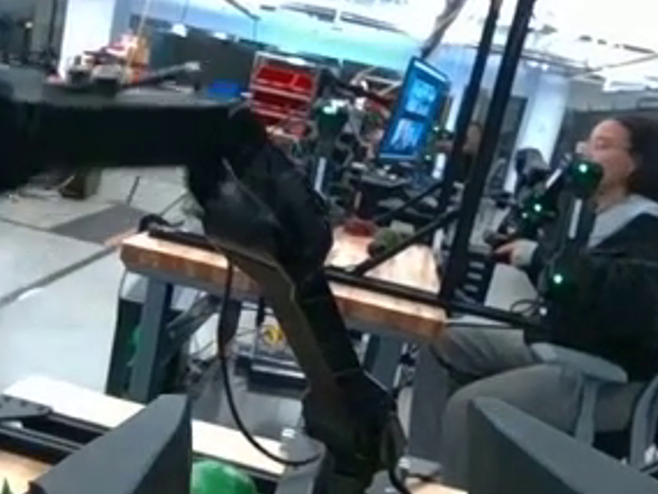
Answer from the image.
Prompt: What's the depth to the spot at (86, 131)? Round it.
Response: 0.3m

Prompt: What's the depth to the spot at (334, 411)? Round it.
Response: 0.7m

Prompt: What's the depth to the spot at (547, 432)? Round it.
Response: 0.1m

